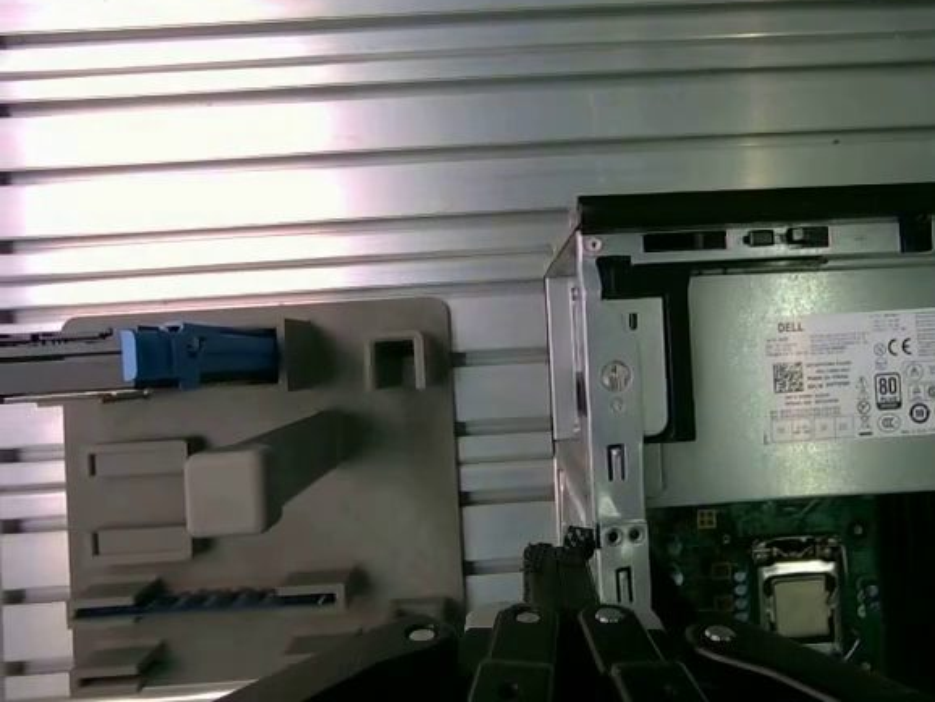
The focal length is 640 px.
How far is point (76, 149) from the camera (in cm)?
36.9
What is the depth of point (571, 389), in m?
0.356
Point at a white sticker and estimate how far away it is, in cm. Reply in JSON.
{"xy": [875, 374], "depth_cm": 21.3}
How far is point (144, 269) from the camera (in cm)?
36.8
